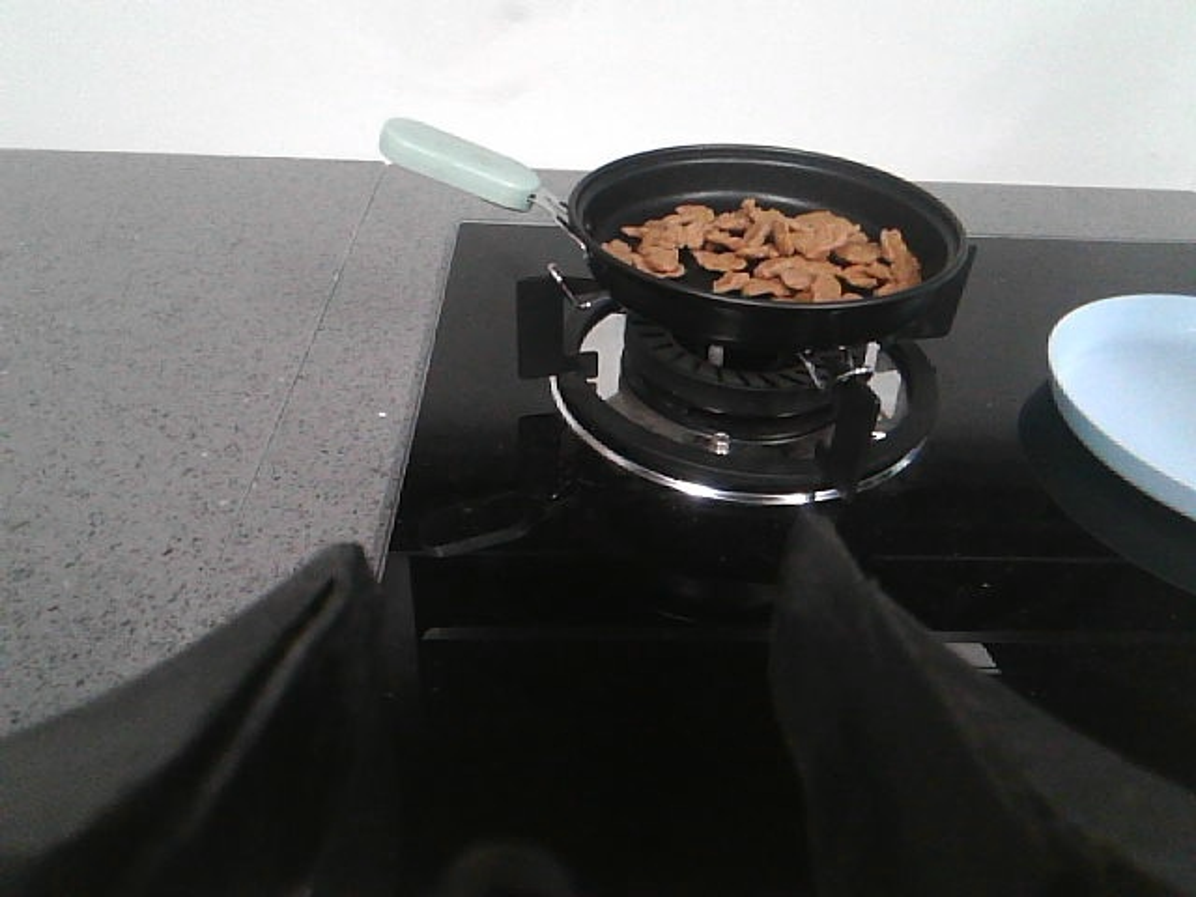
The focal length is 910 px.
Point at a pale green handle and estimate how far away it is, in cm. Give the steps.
Pixel: (458, 163)
Endpoints: (381, 132), (533, 194)
Apparent span = √((533 − 381)² + (194 − 132)²) = 164 px
True span ≈ 6.3 cm
Distance = focal length × true span ÷ apparent span = 910 × 6.3 ÷ 164 = 35.0 cm
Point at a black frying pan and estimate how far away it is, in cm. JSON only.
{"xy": [638, 187], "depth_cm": 44.3}
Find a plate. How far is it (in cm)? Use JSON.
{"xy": [1124, 350], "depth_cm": 45.1}
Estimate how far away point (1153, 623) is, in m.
0.327
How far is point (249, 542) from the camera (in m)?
0.345
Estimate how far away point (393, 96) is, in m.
0.625
